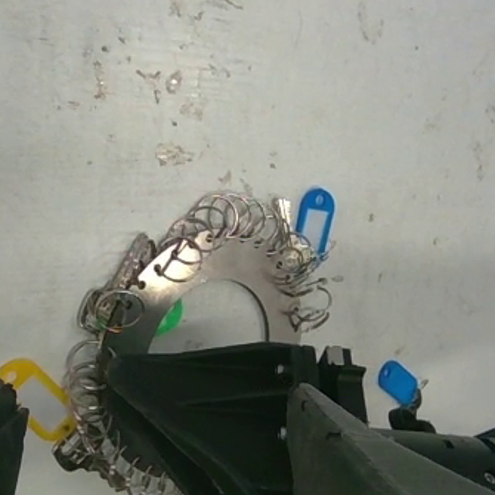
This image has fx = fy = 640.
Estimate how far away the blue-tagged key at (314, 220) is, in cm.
35.9
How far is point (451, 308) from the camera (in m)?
0.485
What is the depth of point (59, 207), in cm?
27.6
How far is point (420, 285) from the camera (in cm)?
45.2
